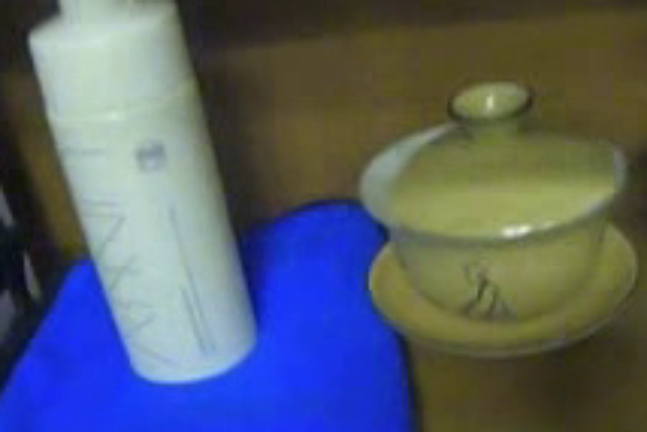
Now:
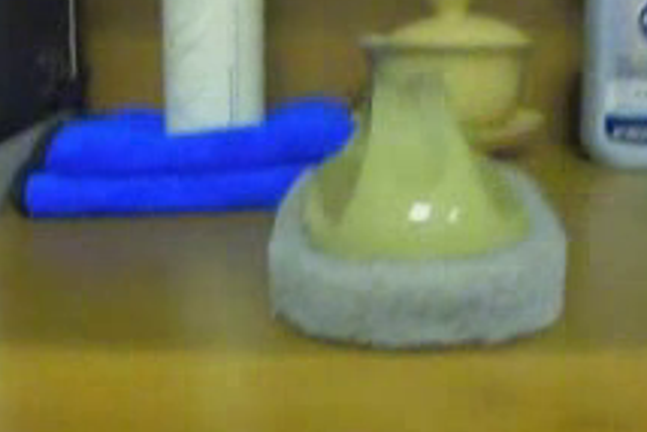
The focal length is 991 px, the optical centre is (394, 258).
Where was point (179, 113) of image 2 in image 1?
[137, 341]
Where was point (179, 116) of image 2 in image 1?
[138, 345]
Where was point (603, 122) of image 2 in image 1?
out of view
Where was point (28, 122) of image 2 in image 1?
out of view
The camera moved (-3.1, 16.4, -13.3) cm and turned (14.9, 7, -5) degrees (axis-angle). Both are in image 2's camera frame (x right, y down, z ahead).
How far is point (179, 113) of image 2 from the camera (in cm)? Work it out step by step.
Match in image 1: (137, 341)
Lens distortion: too large to triangulate
Estimated depth ≈ 40.2 cm
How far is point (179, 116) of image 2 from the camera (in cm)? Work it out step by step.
Match in image 1: (138, 345)
Lens distortion: too large to triangulate
Estimated depth ≈ 40.3 cm
